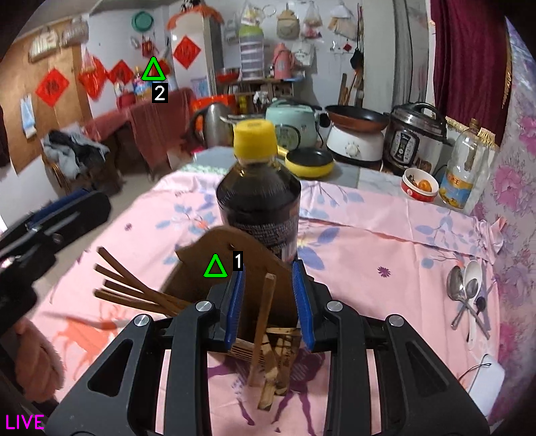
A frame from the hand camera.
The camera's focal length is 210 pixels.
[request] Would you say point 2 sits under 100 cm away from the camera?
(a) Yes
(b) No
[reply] (b)
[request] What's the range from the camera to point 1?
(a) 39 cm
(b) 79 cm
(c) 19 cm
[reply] (c)
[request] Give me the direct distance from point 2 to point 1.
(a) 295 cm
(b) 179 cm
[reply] (a)
